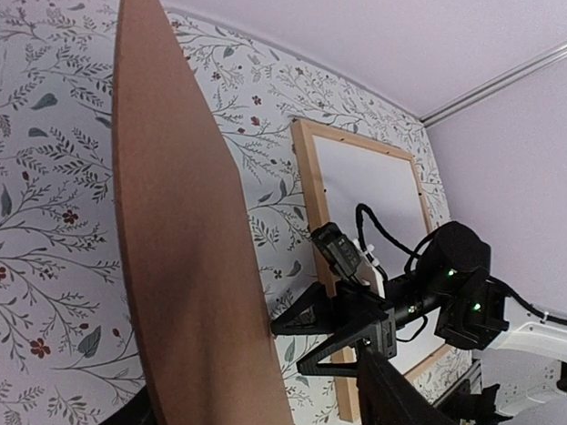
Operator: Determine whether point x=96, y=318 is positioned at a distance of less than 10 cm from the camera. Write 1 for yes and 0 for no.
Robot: 0
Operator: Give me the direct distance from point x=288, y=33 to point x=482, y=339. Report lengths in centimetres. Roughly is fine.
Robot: about 57 cm
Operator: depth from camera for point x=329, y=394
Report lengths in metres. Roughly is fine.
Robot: about 0.37 m
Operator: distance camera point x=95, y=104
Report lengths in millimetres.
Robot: about 287 mm
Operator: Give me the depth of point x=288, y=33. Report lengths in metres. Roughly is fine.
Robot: about 0.51 m
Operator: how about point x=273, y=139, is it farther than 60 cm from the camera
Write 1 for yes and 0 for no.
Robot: 0
